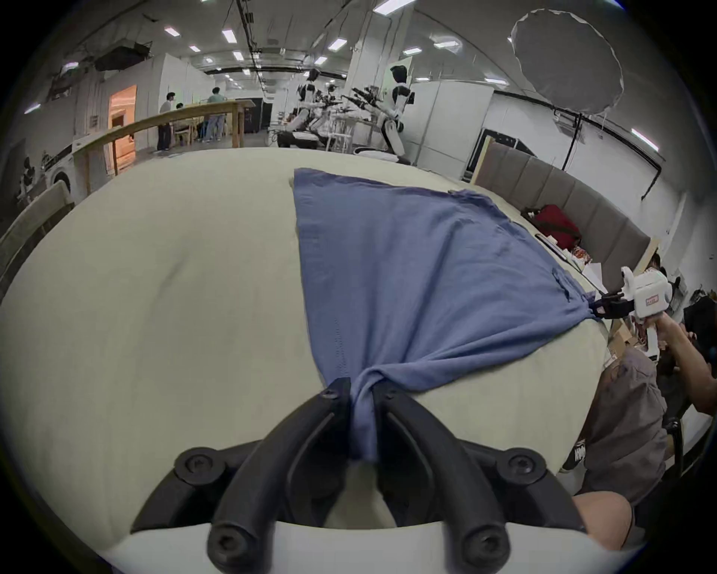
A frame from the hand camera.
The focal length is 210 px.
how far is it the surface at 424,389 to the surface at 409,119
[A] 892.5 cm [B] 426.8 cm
B
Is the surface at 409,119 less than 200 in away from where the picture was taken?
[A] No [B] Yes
B
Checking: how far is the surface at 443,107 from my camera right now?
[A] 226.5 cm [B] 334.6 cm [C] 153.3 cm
A
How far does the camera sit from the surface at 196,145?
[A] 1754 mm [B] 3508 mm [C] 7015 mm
B
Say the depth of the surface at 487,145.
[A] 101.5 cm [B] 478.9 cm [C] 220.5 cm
A
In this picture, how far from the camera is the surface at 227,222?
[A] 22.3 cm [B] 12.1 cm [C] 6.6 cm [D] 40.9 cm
A
